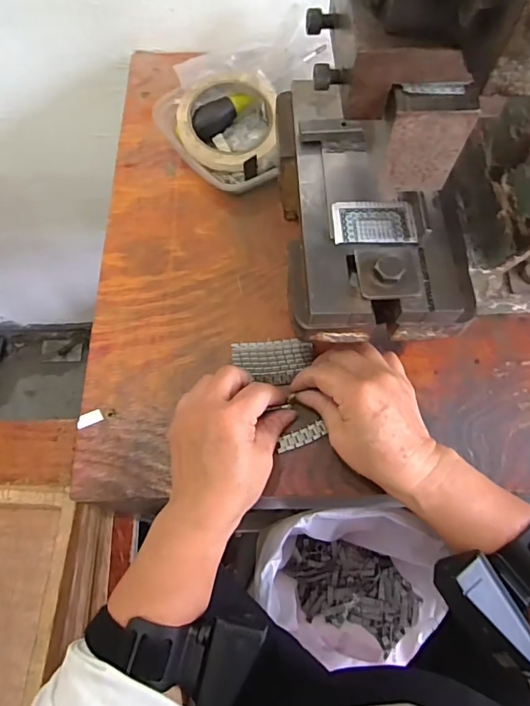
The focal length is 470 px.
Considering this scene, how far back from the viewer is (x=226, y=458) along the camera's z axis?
1.022 ft

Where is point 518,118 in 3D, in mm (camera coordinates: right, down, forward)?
(182, -169, 340)

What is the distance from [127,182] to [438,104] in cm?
32.8

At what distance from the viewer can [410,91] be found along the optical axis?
9.29 inches

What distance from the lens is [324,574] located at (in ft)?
3.083

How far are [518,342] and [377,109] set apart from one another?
0.850 ft

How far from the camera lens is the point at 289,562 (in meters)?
0.928

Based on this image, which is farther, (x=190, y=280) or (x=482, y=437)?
(x=190, y=280)

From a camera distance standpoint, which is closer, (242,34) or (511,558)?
(511,558)

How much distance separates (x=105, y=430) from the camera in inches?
14.77

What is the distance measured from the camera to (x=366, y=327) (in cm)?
33.3

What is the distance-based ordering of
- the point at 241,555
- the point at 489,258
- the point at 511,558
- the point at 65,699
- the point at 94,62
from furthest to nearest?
the point at 241,555, the point at 94,62, the point at 489,258, the point at 511,558, the point at 65,699

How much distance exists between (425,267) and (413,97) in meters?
0.118

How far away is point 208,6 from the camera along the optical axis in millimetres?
513

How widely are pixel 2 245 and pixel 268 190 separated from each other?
665 mm

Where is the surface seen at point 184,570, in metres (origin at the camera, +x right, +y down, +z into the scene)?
(-0.051, 0.137, 0.299)

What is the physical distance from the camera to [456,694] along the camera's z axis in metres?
0.458

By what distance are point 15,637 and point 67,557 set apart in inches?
2.76

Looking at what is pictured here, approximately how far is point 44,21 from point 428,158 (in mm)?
496

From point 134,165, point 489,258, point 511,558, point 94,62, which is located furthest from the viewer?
point 94,62

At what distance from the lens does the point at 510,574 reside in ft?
0.988

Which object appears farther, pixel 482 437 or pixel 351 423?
pixel 482 437

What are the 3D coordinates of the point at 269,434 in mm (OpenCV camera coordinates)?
(3, 60, 351)
